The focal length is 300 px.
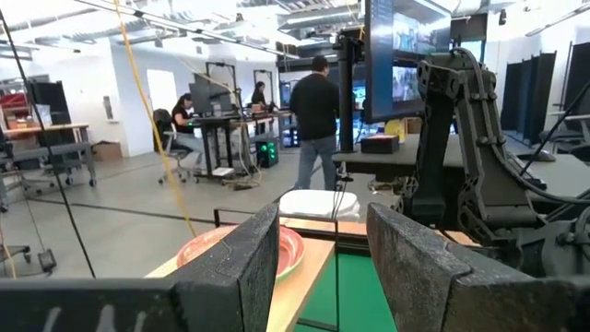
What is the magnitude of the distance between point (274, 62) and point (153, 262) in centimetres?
442.7

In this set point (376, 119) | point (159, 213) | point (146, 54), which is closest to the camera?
point (376, 119)

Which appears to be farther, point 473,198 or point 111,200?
point 111,200

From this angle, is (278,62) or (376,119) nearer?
(376,119)

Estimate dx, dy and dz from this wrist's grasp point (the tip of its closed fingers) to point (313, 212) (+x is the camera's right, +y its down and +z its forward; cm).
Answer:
(7.0, 19.3, 134.3)

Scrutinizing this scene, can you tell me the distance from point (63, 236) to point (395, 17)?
331.1 cm

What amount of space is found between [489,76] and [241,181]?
3.79 meters

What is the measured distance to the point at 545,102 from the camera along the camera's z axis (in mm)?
4512

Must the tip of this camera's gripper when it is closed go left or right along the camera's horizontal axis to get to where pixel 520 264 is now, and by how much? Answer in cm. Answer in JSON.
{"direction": "right", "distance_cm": 20.7}

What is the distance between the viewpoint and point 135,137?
5774 mm

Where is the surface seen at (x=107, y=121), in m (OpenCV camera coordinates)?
(-3.575, -0.895, 5.574)

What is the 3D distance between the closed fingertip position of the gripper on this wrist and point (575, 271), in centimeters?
27.4

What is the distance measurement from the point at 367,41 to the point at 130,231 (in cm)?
280.2

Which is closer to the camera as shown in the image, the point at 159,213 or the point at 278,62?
the point at 159,213

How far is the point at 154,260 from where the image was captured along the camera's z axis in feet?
7.47

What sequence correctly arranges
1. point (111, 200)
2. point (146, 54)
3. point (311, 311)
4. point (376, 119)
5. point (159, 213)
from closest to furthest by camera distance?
point (311, 311) → point (376, 119) → point (159, 213) → point (111, 200) → point (146, 54)

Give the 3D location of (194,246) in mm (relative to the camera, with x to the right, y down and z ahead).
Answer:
(-130, 99, 379)

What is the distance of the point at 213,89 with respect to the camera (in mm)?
4009

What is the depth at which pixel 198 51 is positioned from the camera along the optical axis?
5546 mm

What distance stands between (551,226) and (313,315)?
1.140ft

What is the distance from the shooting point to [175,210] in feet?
10.64

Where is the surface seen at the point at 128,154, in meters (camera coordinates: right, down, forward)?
(-3.277, -0.279, 5.765)

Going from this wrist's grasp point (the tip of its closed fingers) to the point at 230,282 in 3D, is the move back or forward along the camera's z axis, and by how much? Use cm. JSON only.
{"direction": "back", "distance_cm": 5.4}

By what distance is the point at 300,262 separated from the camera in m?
0.37

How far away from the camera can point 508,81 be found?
5.07 metres

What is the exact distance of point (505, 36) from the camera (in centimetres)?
491.2

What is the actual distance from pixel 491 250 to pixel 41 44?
6.97m
